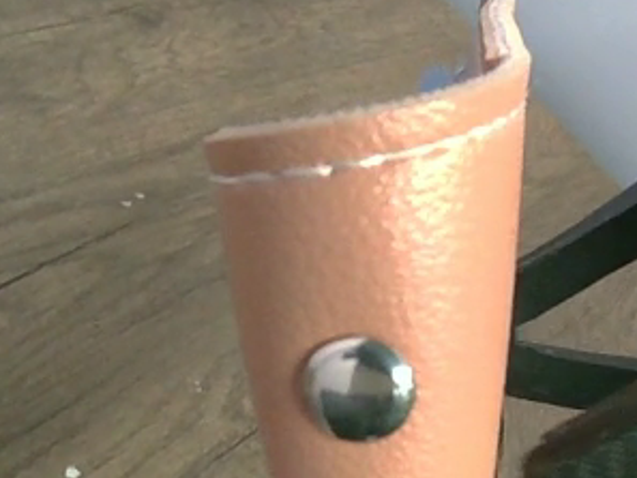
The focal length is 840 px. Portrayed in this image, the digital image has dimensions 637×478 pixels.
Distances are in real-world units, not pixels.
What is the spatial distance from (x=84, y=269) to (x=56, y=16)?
0.15 metres

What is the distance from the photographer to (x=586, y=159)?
591mm

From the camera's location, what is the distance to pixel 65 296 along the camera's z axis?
33.9 centimetres

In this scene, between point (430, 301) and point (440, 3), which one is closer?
point (430, 301)

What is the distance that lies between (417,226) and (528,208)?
49.1 centimetres

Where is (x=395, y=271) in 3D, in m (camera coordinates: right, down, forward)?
(0.004, 0.002, 0.047)

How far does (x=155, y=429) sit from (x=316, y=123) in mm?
294

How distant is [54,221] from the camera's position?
1.174 feet

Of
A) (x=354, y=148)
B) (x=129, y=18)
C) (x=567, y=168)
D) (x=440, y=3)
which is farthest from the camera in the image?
(x=440, y=3)

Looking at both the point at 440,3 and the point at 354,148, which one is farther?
the point at 440,3

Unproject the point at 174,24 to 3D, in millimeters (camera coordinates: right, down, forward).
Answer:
(-75, -113, 468)

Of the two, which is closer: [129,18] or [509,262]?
[509,262]

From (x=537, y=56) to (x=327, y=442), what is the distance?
2.115 feet

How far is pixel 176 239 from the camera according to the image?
0.38 meters

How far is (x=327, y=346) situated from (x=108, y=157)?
359 millimetres

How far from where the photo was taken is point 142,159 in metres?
0.40

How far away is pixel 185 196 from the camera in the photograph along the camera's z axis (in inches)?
15.71

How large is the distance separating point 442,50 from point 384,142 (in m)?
0.56

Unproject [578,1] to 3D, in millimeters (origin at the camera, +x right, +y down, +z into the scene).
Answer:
(191, -175, 619)

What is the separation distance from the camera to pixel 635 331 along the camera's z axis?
0.50 m

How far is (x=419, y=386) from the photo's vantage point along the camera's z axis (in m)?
0.05

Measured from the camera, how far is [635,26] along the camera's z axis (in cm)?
59.9

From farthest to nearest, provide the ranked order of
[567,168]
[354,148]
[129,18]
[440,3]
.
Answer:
[440,3]
[567,168]
[129,18]
[354,148]
